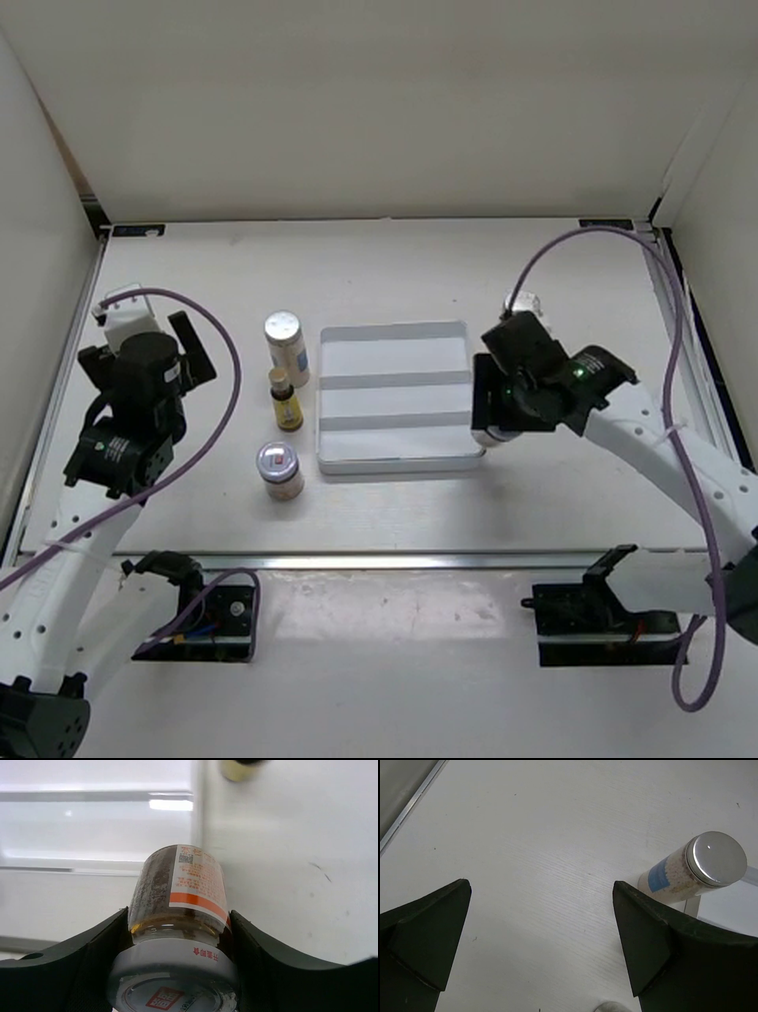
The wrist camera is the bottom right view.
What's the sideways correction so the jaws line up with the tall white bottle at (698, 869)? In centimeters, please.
right 15.4cm
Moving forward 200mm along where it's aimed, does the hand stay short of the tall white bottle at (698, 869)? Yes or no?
no
